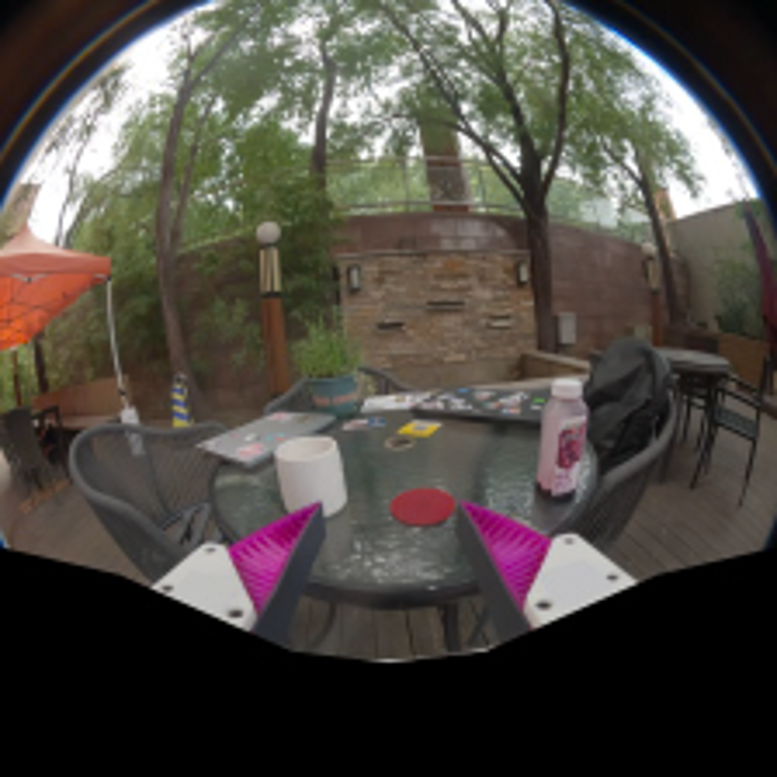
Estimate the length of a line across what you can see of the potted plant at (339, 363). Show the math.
Real size ≈ 17.1 cm
Edges: (306, 379), (359, 354)
Apparent size = √((359 − 306)² + (379 − 354)²) = 59 px
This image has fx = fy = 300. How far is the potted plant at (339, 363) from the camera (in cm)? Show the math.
Distance from the camera = focal length × real size / apparent size = 300 × 17.1 / 59 = 86.9 cm
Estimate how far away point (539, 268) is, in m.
3.488
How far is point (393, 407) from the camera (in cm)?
88.9
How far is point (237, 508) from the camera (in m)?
0.401
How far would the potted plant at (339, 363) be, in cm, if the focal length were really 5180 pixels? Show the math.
Distance from the camera = focal length × real size / apparent size = 5180 × 17.1 / 59 = 1501.3 cm
